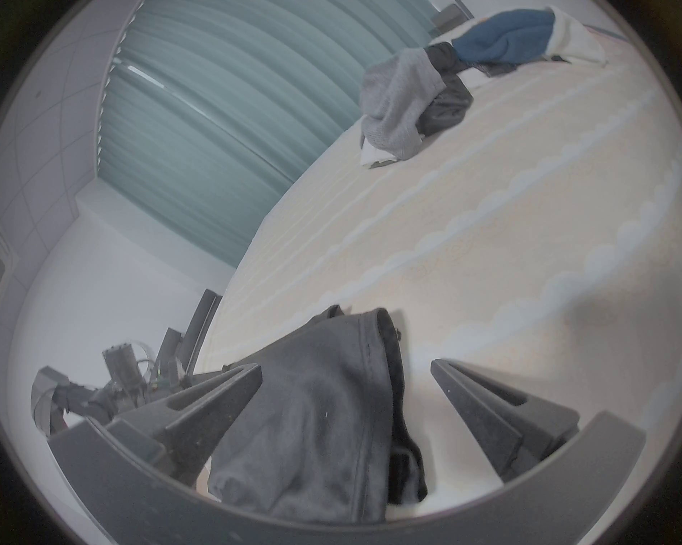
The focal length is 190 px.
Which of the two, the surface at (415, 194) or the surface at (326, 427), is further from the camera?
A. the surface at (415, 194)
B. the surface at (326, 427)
A
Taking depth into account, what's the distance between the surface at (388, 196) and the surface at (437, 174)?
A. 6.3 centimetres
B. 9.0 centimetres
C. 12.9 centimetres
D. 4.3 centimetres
A
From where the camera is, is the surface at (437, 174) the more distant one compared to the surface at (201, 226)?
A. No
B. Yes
A
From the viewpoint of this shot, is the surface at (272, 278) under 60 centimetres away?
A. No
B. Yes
B
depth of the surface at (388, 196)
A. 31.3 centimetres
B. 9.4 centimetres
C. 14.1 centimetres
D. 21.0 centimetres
D
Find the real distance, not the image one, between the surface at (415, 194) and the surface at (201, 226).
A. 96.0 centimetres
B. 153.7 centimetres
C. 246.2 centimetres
C
